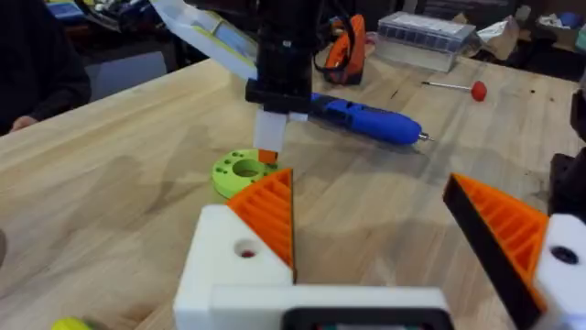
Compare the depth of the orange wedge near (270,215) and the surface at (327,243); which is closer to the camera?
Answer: The orange wedge near (270,215)
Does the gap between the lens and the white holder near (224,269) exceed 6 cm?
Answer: Yes
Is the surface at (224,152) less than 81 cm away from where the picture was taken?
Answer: Yes
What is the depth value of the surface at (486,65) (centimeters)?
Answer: 82.5 cm
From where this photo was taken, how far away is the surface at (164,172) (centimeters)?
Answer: 44.6 cm
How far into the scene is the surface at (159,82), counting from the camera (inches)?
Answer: 26.4 in
